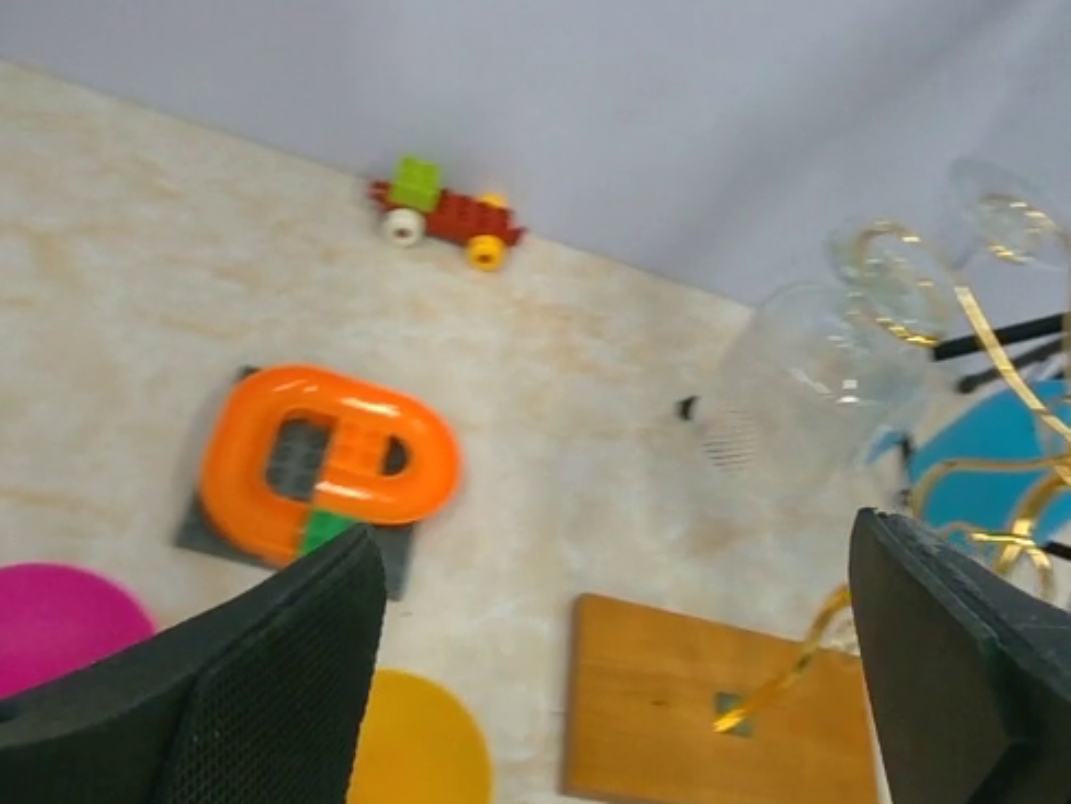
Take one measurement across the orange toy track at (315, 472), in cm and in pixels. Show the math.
Real size ≈ 13.0 cm
Endpoints: (213, 438), (432, 511)
Size in the image = √((432 − 213)² + (511 − 438)²) = 231 px
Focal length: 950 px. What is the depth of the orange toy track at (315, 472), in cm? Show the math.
Distance from the camera = focal length × real size / size in the image = 950 × 13.0 / 231 = 53.5 cm
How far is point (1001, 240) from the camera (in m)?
0.405
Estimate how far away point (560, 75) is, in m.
0.672
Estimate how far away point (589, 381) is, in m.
0.721
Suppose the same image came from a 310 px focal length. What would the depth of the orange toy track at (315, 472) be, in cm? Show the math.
Distance from the camera = focal length × real size / size in the image = 310 × 13.0 / 231 = 17.4 cm
